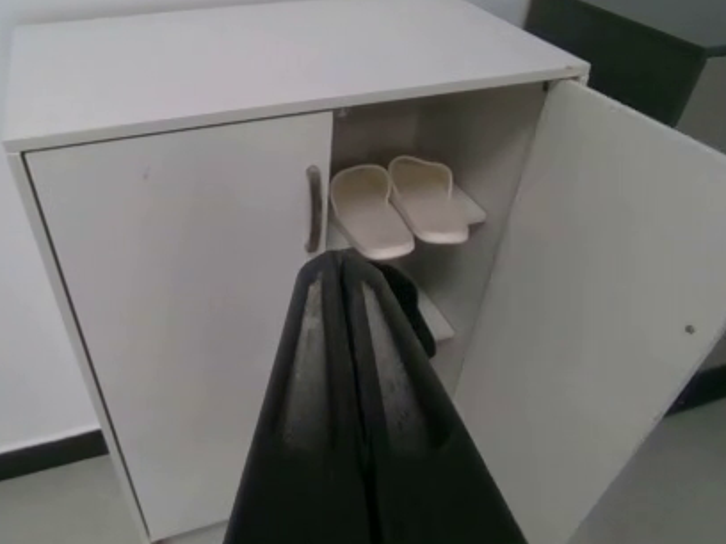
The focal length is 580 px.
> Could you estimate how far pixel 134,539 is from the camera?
Around 100.6 cm.
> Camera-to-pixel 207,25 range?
Approximately 63.4 cm.
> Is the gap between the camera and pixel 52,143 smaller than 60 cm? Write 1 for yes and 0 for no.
1
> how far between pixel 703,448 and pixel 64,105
I'd say 144.0 cm.
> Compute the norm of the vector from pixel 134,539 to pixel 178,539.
approx 9.1 cm
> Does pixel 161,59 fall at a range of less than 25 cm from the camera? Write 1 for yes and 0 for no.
0
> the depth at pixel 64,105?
I'd estimate 45.7 cm.
